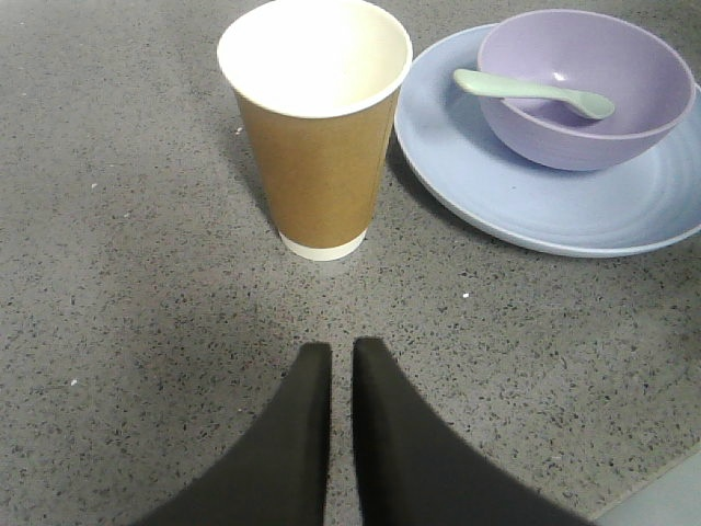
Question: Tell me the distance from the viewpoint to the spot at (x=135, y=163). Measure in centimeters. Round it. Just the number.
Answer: 38

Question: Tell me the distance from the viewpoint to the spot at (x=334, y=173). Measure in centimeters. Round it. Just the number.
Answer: 27

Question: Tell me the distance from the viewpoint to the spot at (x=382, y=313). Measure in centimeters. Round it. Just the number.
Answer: 30

